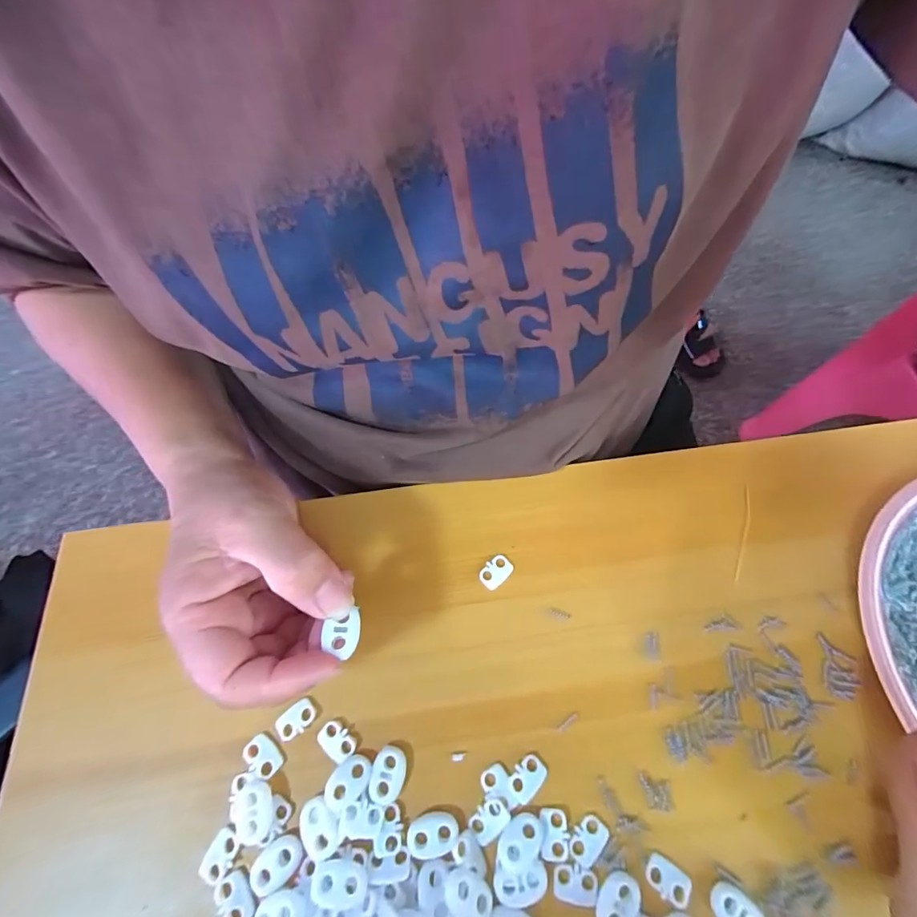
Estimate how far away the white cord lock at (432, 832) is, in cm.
19.4
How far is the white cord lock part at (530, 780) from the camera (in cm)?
20.4
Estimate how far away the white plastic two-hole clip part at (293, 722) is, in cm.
21.4
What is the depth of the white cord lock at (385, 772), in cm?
20.5
